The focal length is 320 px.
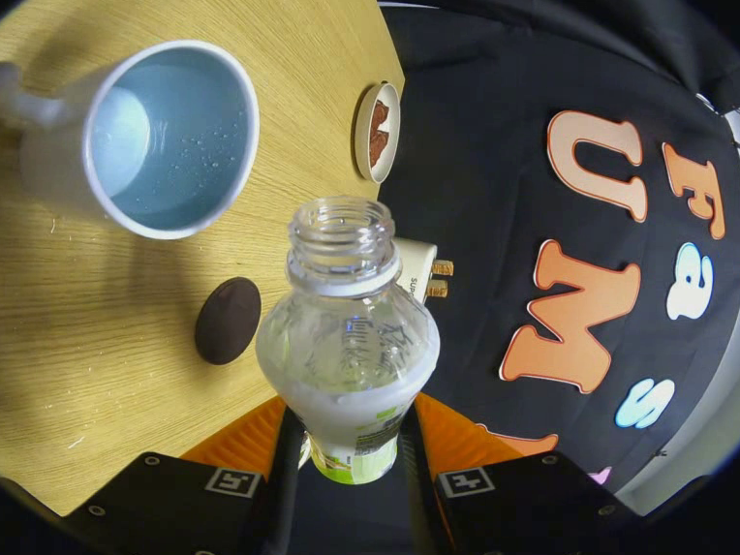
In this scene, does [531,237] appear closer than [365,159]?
No

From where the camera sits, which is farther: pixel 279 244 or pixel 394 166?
pixel 394 166

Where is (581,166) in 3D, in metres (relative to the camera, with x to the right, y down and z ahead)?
(0.538, -0.310, 0.622)

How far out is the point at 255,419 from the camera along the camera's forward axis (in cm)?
11.1

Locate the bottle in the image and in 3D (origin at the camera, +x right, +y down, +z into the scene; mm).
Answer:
(347,327), at (-6, 17, 89)

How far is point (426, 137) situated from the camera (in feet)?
2.321

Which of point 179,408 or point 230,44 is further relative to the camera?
point 179,408

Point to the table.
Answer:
(17, 337)

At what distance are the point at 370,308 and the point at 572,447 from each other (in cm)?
92.0

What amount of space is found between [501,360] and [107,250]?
0.725 meters

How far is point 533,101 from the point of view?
2.132 feet

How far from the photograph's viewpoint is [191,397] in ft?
0.865

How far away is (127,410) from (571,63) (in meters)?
1.315

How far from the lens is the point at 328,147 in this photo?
1.357 ft

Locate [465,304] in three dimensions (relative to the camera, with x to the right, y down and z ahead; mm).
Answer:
(210, 70, 676)

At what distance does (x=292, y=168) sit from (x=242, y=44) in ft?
0.601

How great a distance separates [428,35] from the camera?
71.6 centimetres

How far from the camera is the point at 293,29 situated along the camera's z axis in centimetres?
22.5

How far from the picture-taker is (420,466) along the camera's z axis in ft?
0.272

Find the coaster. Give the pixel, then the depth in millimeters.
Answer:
(228, 321), 302 millimeters

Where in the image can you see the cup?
(152,139)
